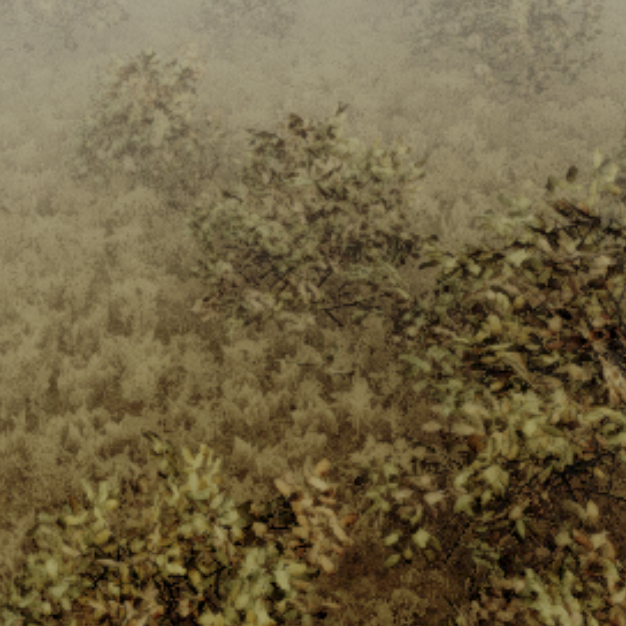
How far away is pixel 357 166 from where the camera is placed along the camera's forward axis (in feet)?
22.3

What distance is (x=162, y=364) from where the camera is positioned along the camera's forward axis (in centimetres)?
736

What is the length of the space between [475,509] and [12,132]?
940 cm

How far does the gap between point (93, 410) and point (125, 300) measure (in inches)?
78.0

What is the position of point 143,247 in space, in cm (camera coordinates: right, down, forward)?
(-214, -83, 905)

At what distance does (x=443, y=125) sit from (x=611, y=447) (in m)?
7.17

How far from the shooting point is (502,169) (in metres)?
11.1

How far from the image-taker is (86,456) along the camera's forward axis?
6435 millimetres

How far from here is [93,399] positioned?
24.7 ft

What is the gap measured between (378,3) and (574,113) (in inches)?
227

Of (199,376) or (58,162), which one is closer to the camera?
(199,376)

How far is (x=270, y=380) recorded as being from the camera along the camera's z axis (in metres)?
8.02

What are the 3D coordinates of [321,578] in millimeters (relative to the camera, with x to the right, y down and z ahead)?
(-22, 2022, 6441)

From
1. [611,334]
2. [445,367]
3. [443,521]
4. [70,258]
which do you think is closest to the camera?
[611,334]

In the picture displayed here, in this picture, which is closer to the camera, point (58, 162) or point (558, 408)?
point (558, 408)

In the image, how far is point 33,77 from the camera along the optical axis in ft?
42.4

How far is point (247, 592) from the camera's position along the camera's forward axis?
3.92 metres

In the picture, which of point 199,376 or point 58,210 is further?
point 58,210

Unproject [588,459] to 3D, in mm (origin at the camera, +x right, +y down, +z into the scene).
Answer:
(1871, 958, 6109)

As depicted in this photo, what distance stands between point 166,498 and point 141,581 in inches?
19.4

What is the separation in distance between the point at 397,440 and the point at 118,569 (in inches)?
127

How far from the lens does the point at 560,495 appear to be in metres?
6.82

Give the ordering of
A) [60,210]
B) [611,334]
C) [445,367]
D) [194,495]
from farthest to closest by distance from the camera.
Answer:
[60,210] → [445,367] → [611,334] → [194,495]
